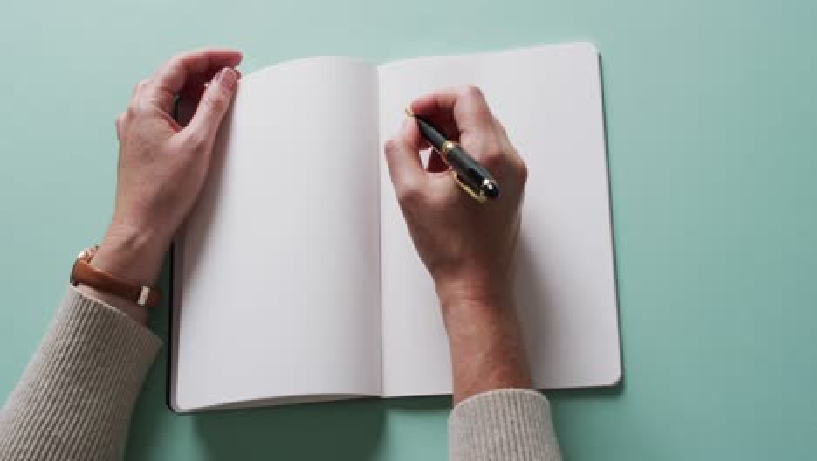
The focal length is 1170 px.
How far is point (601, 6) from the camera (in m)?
0.757
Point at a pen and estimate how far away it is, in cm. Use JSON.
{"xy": [459, 163], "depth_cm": 64.8}
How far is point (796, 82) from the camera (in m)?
0.729
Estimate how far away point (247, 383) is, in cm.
70.6
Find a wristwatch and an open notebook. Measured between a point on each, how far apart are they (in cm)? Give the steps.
Wristwatch: at (110, 282), depth ~ 72.7 cm
Open notebook: at (351, 250), depth ~ 71.6 cm
Gap in the image plane ~ 15.2 cm
Depth gap = 72.7 - 71.6 = 1.1 cm
Distance = sqrt(gap in the image plane**2 + depth gap**2) = sqrt(15.2**2 + 1.1**2) = 15.2 cm
